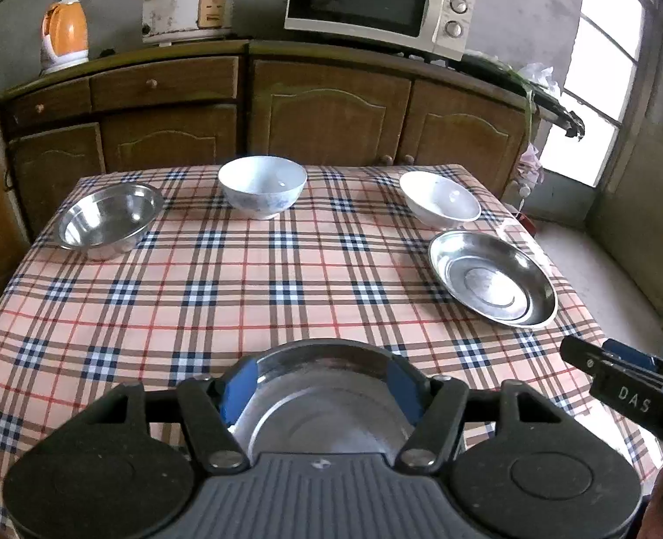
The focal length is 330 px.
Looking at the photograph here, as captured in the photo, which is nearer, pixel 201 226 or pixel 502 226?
pixel 201 226

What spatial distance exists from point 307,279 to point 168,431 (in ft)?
0.777

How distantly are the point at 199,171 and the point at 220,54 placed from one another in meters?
0.283

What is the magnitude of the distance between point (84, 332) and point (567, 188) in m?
2.360

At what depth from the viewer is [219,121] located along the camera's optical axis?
680 mm

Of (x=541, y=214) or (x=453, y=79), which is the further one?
(x=541, y=214)

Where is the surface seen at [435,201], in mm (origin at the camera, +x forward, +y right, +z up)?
(578, 193, 129)

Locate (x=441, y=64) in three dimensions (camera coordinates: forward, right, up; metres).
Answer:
(0.835, 0.346, 0.648)

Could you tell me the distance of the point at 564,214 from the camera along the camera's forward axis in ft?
5.849

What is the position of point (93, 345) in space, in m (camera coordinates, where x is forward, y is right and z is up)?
(0.270, -0.252, -0.077)

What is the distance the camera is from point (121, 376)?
256 millimetres

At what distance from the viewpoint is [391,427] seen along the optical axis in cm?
26.1

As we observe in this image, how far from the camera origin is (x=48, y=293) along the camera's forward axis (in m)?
0.297

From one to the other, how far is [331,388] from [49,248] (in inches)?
17.82

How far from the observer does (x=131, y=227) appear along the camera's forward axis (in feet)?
1.322

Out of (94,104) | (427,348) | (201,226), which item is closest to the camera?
(427,348)

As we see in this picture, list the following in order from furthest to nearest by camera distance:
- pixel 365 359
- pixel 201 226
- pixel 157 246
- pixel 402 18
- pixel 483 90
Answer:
pixel 483 90 > pixel 402 18 > pixel 201 226 > pixel 157 246 > pixel 365 359

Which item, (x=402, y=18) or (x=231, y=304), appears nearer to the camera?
(x=231, y=304)

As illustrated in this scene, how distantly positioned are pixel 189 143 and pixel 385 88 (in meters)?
0.483

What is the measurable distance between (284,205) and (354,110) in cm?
40.7

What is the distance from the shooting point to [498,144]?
2.562ft

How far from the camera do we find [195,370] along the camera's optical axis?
0.281 metres

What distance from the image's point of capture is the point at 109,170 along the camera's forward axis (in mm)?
694
